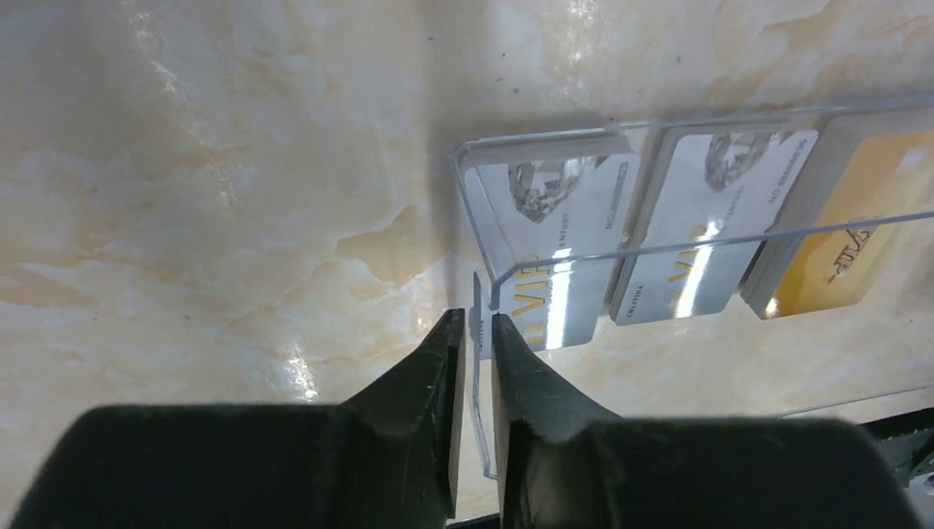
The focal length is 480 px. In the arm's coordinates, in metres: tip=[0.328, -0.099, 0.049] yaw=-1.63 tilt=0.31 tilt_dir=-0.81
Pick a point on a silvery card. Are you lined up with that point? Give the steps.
Silvery card: pixel (728, 175)
Where the gripper would land: (454, 262)
Error right in the image ≈ 0.094 m
Error up in the image ≈ 0.032 m
Image right, in the arm's axes = (cos(yaw), sin(yaw)) = (cos(-1.63), sin(-1.63)) = (-0.059, -0.998)
Image up, in the arm's axes = (-sin(yaw), cos(yaw)) = (0.998, -0.059)
Move = error right × image right + error up × image up = 0.094 × (-0.059, -0.998) + 0.032 × (0.998, -0.059) = (0.026, -0.096) m
New position = tip + move = (0.328, -0.099) + (0.026, -0.096) = (0.354, -0.195) m
Distance to move = √(0.026² + (-0.096)²) = 0.099 m
Lined up (within 0.02 m)? 0.099 ≥ 0.02, so no
